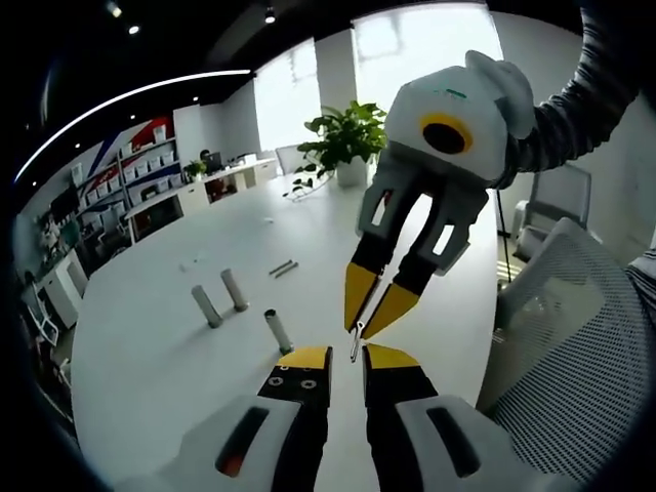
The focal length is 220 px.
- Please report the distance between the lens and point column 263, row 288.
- 34.2 cm.
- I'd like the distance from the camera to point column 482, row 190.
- 11.7 cm.
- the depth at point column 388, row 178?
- 14.1 cm.
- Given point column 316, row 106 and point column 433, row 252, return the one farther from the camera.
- Point column 316, row 106.
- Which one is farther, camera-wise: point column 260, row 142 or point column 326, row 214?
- Point column 260, row 142.
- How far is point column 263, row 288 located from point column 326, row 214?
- 32.1 cm.
